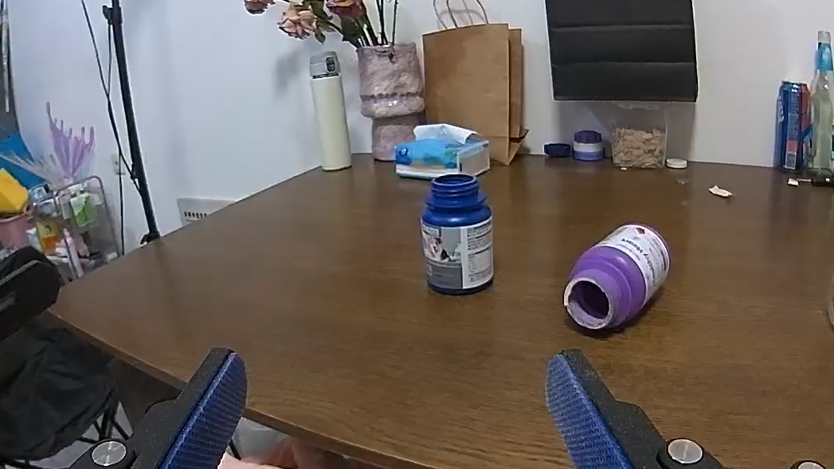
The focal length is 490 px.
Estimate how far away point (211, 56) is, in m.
1.292
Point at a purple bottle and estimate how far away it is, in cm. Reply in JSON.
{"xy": [616, 277], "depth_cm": 33.0}
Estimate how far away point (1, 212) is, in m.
1.900
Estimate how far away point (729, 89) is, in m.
0.734
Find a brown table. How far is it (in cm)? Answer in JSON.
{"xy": [683, 398], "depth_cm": 25.8}
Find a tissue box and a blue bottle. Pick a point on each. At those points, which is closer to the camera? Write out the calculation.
Tissue box: at (441, 152), depth ≈ 79.1 cm
Blue bottle: at (457, 234), depth ≈ 41.2 cm
Compare the depths: 41.2 < 79.1
Answer: blue bottle
